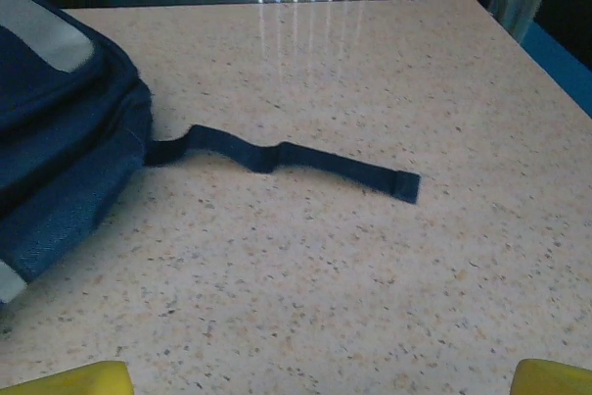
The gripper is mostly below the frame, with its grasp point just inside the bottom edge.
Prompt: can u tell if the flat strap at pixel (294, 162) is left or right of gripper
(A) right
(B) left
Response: B

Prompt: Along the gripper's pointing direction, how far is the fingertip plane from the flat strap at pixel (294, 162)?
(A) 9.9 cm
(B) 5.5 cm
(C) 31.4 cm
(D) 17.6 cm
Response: D

